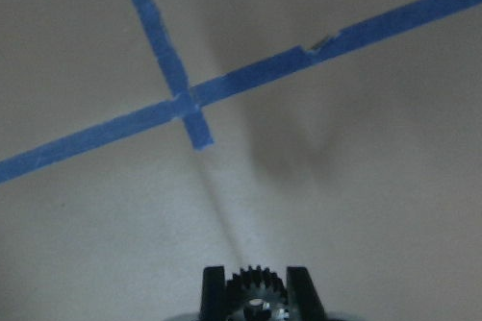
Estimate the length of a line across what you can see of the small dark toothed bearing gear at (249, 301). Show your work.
True size ≈ 1.8 cm
Endpoints: (228, 301), (286, 301)
Size in the image = 286 − 228 = 58 px
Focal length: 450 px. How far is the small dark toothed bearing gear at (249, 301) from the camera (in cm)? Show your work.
Distance from the camera = focal length × true size / size in the image = 450 × 1.8 / 58 = 14.0 cm
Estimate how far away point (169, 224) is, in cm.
21.2
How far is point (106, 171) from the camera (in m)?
0.209
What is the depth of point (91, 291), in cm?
22.6
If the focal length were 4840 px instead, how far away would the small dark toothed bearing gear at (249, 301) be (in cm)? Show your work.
Distance from the camera = focal length × true size / size in the image = 4840 × 1.8 / 58 = 150.2 cm
